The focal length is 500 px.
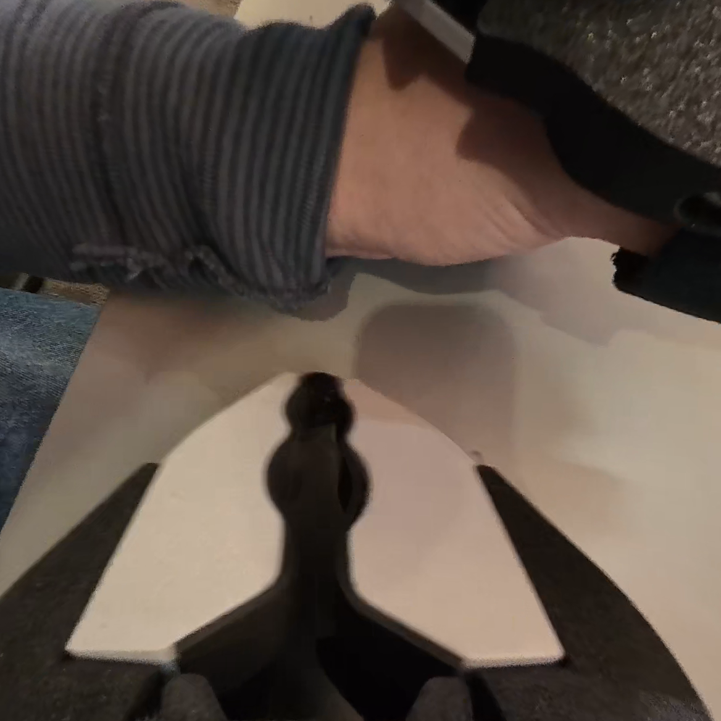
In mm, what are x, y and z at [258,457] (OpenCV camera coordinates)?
(-20, 20, 94)

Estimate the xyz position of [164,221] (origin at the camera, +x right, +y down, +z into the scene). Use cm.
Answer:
(-4.8, -3.2, 12.0)

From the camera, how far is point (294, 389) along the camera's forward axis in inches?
4.62

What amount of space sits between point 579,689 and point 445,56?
0.10 meters

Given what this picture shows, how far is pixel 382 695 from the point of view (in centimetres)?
12.3

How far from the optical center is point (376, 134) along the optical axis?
0.10 metres

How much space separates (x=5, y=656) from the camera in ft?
0.18

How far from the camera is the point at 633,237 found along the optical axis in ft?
0.31

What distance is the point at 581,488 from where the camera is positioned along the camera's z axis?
5.96 inches

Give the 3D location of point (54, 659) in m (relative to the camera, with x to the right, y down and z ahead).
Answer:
(-0.038, 0.038, 0.055)

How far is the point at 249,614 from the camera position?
0.06 metres

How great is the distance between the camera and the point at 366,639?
0.07 metres

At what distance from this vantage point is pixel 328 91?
0.11m
